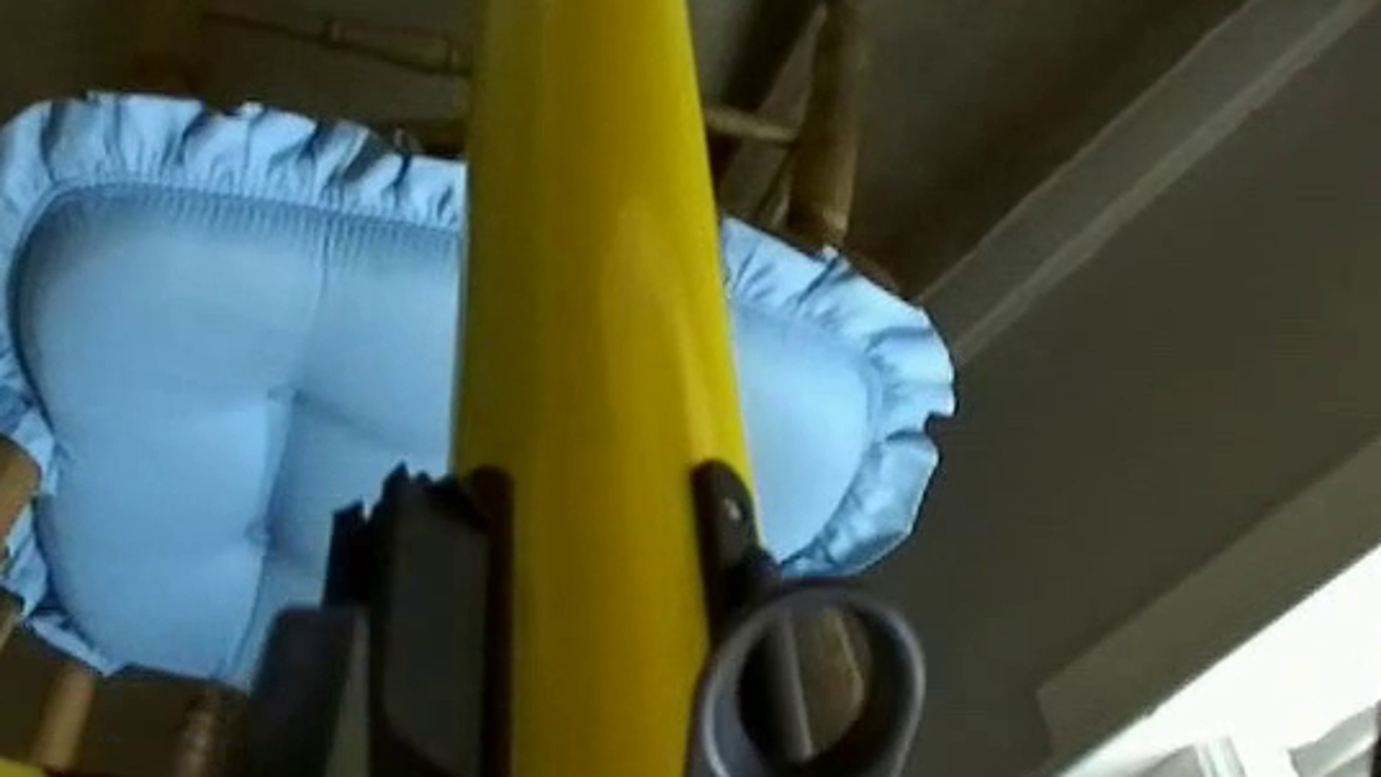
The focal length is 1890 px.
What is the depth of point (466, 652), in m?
0.31
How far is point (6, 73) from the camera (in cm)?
131.1
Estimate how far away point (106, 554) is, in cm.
101.3
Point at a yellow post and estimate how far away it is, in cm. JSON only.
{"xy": [603, 412], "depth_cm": 36.3}
